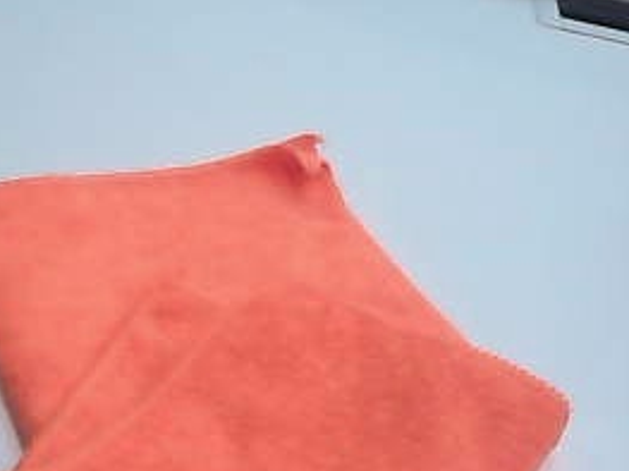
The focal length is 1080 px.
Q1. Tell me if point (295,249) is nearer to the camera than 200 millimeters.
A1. No

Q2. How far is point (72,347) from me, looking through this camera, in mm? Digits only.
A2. 332

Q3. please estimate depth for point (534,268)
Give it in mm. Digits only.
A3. 435

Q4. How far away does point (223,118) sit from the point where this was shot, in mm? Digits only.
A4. 484

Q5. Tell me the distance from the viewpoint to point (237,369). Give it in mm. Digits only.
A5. 329

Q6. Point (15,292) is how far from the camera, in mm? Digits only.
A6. 346

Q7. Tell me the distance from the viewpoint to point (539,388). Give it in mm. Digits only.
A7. 343

